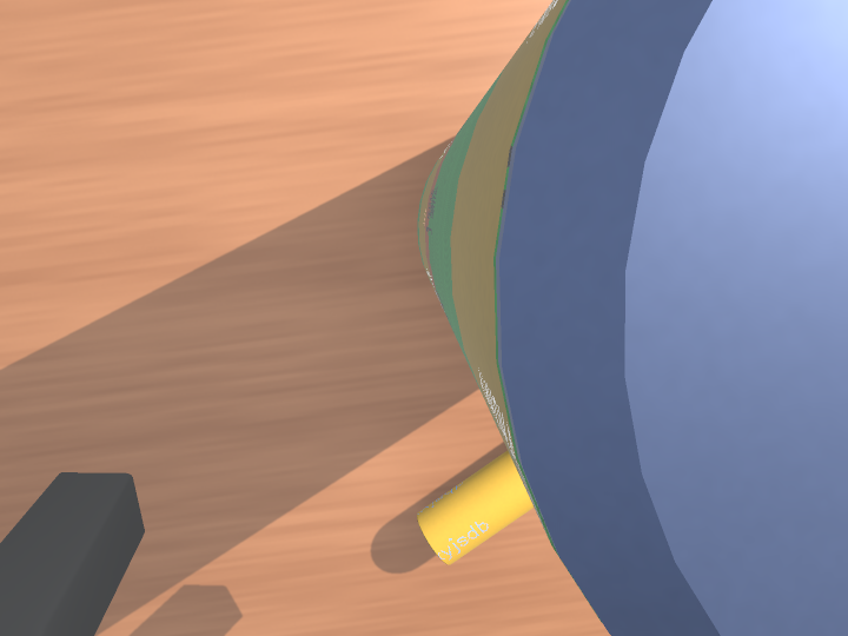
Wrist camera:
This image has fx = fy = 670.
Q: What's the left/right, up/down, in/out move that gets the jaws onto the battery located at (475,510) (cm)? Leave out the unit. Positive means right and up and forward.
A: (1.4, -4.9, 5.1)
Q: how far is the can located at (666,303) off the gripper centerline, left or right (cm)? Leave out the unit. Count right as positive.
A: 1.0
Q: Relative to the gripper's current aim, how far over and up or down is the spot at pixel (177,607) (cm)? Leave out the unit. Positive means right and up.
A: (-6.0, -8.2)
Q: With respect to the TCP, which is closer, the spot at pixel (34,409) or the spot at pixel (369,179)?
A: spot at pixel (369,179)
